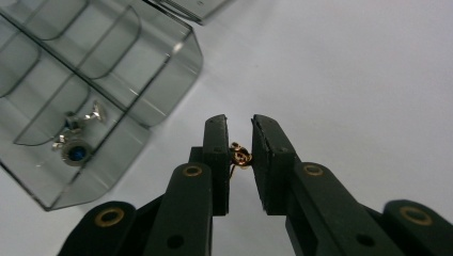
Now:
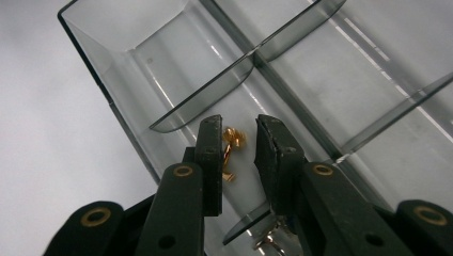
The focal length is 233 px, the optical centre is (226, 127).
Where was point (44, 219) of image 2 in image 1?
out of view
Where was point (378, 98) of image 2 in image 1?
[118, 42]
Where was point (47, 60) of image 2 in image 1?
out of view
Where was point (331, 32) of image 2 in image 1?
[89, 12]
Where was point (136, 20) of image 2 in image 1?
out of view
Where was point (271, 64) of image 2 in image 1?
[57, 41]
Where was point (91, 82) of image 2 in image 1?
out of view
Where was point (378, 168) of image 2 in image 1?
[123, 81]
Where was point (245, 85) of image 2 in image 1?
[42, 58]
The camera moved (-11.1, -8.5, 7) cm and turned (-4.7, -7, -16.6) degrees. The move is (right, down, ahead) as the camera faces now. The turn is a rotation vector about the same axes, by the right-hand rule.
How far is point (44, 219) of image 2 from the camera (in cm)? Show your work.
Match in image 1: out of view, so can't triangulate
Depth by eye ~ 13.5 cm
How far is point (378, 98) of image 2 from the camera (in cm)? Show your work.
Match in image 1: (118, 42)
Lens distortion: small
With the camera's turn undone = (118, 42) rotated by (4.7, 7, 16.6) degrees = (178, 0)
Disparity in x = 178 - 378 = -200 px
Pixels from centre = 178 - 226 = -48 px
Depth = (focal length * move right - pixels from centre * move ahead) / disparity = (233 * (-11.1) - (-48) * 7) / (-200) = (-2586.3 - (-336)) / (-200) = -2250.3 / (-200) = 11.3 cm
